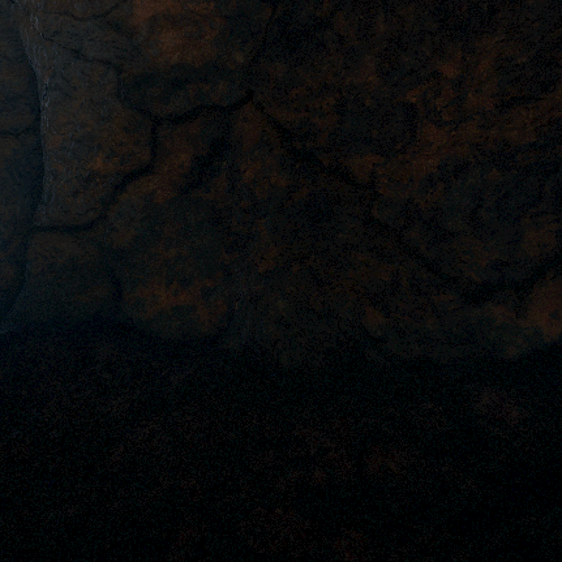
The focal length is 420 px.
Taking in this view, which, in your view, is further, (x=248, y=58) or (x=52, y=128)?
(x=52, y=128)

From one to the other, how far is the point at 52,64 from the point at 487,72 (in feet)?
15.4

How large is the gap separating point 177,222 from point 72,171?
1485 millimetres

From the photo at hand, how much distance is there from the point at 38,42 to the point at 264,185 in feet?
10.8

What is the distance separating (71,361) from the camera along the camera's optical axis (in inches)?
143

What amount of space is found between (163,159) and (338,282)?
235cm

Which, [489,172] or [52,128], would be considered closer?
[489,172]

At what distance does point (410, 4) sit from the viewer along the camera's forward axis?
140 inches

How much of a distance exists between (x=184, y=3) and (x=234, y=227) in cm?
244

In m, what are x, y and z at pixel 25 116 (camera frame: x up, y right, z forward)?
(2.11, -3.30, 4.91)

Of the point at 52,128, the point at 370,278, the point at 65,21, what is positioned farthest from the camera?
the point at 52,128

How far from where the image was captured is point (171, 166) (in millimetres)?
4481

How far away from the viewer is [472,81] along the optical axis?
3808 millimetres

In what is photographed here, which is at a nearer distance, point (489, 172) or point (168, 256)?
point (489, 172)

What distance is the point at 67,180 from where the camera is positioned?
475cm

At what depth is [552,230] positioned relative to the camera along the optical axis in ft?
13.3

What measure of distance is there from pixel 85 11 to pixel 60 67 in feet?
2.41

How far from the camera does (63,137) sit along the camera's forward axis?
185 inches

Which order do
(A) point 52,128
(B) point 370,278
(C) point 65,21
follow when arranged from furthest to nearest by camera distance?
1. (A) point 52,128
2. (C) point 65,21
3. (B) point 370,278

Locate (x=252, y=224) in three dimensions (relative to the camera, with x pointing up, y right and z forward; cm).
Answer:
(60, -31, 430)

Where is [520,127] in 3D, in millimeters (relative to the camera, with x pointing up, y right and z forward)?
(1442, 2204, 3934)

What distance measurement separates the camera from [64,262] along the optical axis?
4.65 metres

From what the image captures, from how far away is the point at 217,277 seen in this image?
4.47 meters
